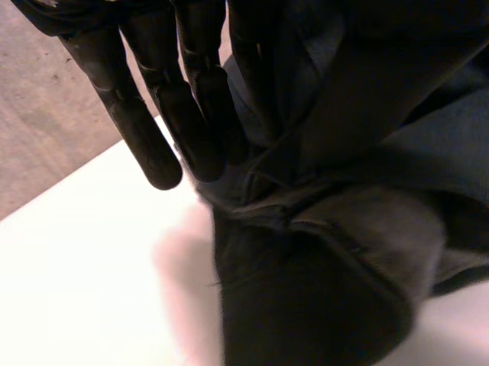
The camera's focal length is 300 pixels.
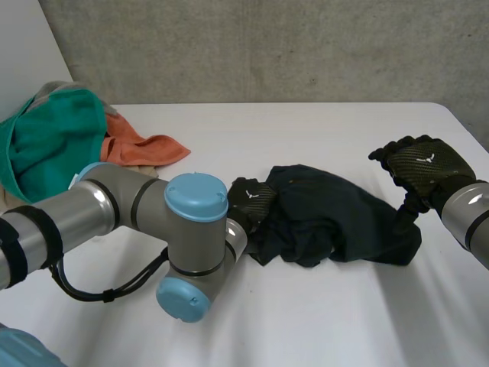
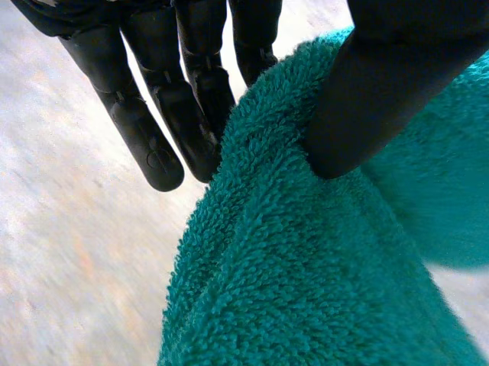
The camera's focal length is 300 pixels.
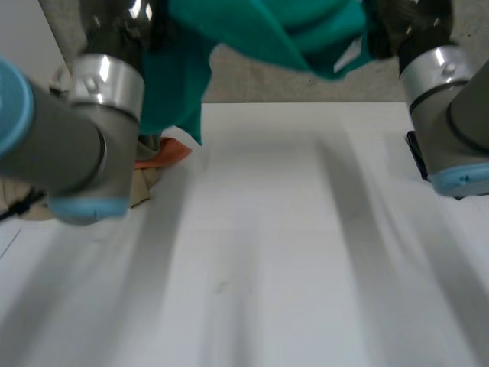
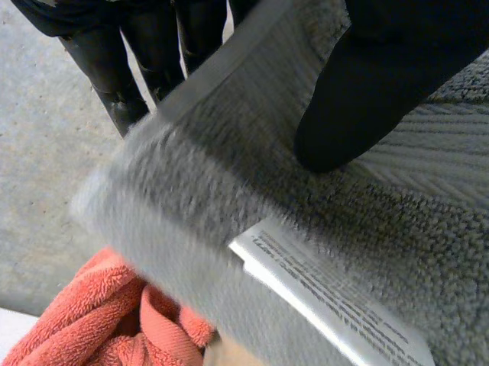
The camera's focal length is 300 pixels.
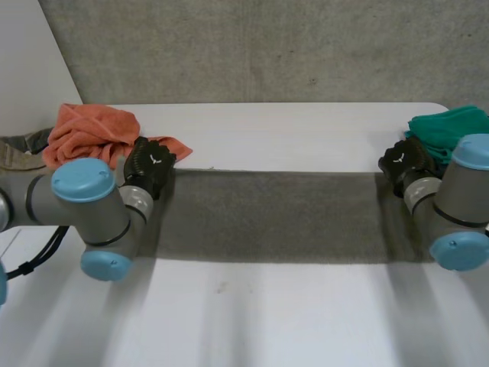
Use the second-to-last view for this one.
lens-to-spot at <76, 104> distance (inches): 19.6
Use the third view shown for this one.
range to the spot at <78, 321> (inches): 21.5
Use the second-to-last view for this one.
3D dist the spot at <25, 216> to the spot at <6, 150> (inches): 4.4
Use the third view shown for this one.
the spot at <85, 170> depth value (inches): 26.4
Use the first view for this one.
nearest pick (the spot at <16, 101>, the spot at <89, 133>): spot at <16, 101>
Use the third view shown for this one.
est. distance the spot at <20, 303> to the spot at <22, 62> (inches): 24.7
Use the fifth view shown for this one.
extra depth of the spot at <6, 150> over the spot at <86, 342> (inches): 11.9
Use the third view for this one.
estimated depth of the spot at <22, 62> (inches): 31.2
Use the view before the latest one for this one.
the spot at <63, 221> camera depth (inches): 20.2
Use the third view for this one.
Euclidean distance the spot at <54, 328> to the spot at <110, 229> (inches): 7.8
